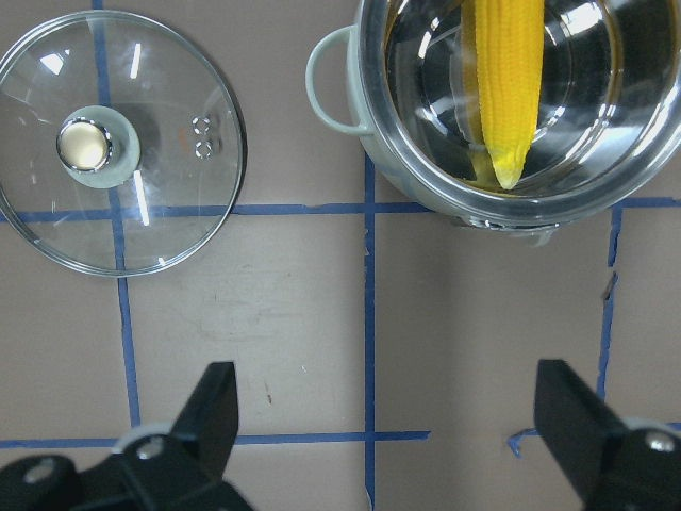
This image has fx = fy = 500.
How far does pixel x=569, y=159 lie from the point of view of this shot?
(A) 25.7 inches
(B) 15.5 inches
B
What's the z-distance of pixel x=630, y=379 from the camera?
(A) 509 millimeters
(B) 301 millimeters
A
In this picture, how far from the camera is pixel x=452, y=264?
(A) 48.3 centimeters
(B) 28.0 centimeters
A
